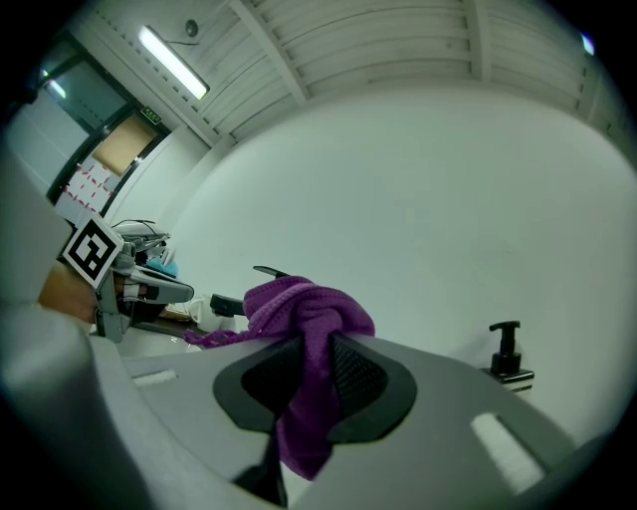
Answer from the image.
What distance is the cloth at (318, 347) from the camera at? Answer in centimeters. Round it. Don't use digits. -> nine centimetres
What distance is the spot at (365, 178) from the camera at? Answer in centimeters. Round it. Don't use digits. -> thirty-eight centimetres
What distance is the spot at (190, 179) from the camera at? Answer in centimeters. Round it. Don't use digits. -> one hundred sixty-two centimetres
